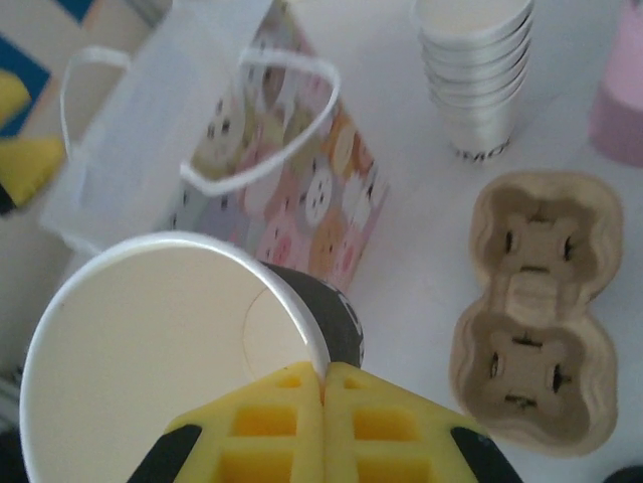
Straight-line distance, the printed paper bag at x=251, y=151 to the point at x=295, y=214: 0.074 metres.
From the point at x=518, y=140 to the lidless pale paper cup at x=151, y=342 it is 0.438 metres.
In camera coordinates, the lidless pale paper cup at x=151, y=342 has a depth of 0.134 metres.
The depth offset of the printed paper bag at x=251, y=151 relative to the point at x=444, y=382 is -0.117 metres.
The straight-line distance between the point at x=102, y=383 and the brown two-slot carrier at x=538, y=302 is 0.289 metres.
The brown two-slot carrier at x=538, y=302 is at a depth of 0.295 metres.
